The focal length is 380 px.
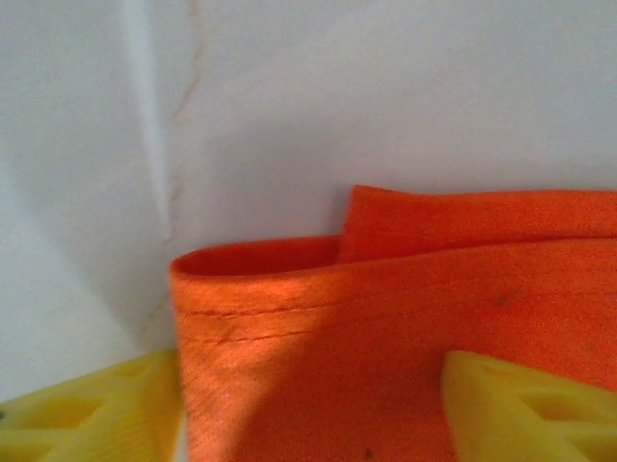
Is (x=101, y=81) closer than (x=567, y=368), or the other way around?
(x=101, y=81)

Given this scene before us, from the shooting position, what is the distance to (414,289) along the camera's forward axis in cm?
8.8

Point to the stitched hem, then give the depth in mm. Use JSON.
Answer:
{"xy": [260, 318], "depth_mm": 83}

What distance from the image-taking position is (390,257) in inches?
3.53

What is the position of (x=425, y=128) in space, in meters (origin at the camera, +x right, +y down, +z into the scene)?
(0.027, -0.024, 0.089)

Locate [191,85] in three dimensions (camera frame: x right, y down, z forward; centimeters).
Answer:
(-2.5, -3.1, 8.1)

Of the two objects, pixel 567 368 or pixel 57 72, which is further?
pixel 567 368

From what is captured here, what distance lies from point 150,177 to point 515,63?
0.290 ft

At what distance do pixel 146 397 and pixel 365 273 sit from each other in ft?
0.170

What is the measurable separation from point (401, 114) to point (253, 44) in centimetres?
3.7

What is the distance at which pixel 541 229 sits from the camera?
9.3 centimetres

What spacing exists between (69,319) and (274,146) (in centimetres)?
6.2

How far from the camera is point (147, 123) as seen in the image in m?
0.082

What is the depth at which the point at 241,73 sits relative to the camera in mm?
82

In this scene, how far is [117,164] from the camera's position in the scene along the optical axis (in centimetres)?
8.3

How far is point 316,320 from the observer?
0.085 metres

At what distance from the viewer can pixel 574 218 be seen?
3.68 inches
